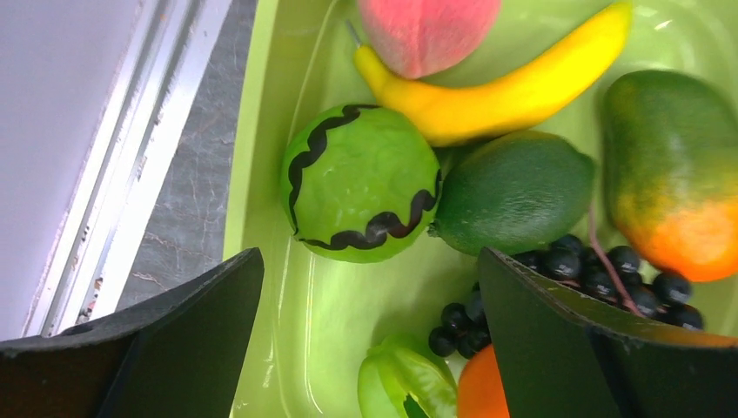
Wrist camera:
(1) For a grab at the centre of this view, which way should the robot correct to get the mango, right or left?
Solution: right
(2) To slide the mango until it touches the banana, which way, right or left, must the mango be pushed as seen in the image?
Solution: left
